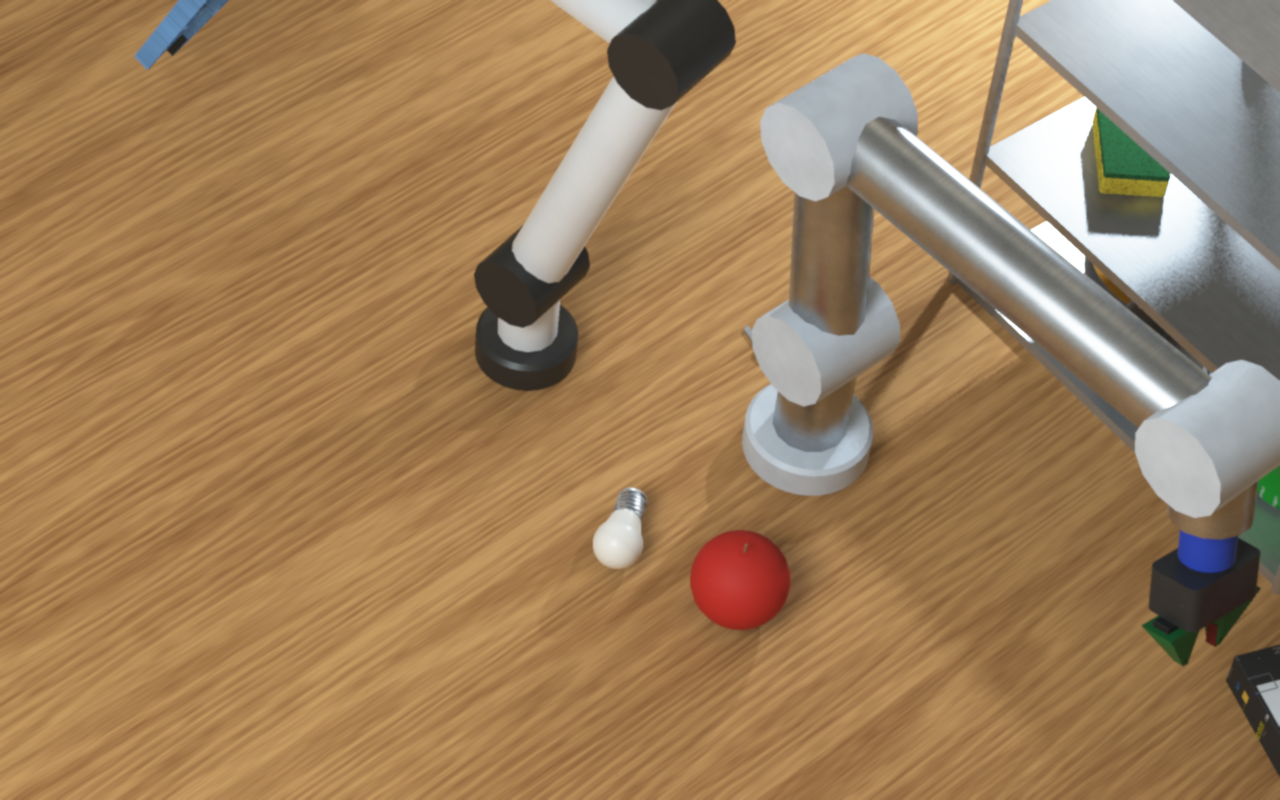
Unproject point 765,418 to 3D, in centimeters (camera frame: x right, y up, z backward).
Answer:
(11.0, -1.6, -291.7)

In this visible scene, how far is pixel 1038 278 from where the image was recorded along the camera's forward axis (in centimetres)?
255.8

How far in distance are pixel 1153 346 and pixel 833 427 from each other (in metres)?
0.42

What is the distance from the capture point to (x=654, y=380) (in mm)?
2981

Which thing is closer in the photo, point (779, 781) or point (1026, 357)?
point (779, 781)

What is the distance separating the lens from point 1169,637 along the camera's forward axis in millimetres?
2576

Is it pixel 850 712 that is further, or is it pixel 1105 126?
pixel 1105 126

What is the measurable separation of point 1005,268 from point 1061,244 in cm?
55.9

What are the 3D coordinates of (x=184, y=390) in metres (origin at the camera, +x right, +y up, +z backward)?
(-0.400, 0.008, -2.931)

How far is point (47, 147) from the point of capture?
310.6 cm

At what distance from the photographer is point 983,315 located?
306.3cm

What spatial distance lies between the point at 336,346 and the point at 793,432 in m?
0.42

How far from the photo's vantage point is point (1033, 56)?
328.9cm

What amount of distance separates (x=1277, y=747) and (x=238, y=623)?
2.841 ft

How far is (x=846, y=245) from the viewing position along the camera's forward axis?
271.2cm

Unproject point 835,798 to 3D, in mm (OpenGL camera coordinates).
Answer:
(159, -324, -2710)

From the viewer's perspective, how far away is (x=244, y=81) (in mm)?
3181

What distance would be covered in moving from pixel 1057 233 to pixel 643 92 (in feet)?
2.17

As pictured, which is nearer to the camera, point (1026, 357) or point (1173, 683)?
point (1173, 683)

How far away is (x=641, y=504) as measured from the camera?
9.357 feet

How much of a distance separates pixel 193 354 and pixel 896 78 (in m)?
0.71
